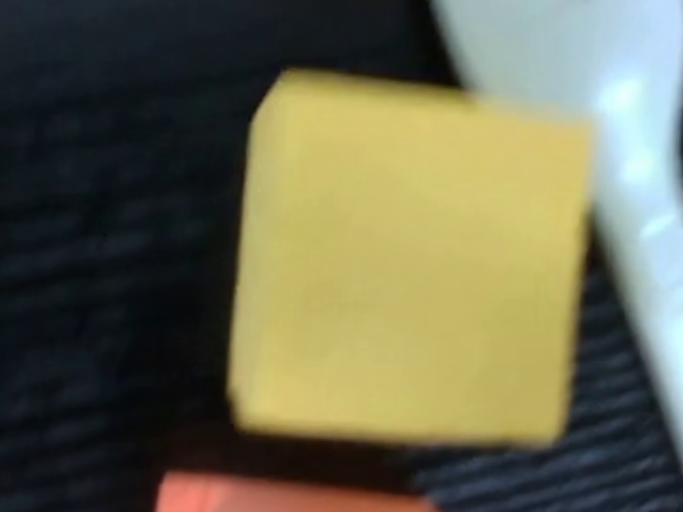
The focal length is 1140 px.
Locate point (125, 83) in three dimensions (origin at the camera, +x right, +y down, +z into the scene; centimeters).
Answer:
(-2.8, -2.3, 15.2)

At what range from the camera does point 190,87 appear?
15.4 centimetres

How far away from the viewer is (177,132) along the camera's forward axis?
0.153 metres

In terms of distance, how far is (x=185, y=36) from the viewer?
0.154m

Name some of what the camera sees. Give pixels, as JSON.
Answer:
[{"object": "yellow cube", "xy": [409, 260]}, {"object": "pale green spoon", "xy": [616, 100]}]

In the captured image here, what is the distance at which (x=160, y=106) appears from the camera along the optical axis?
153mm

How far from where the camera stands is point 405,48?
15.9 centimetres

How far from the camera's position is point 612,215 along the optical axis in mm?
167

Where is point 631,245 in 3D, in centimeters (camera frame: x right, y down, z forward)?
(4.3, -0.2, 16.8)

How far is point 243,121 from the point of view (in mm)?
155

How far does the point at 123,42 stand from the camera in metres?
0.152
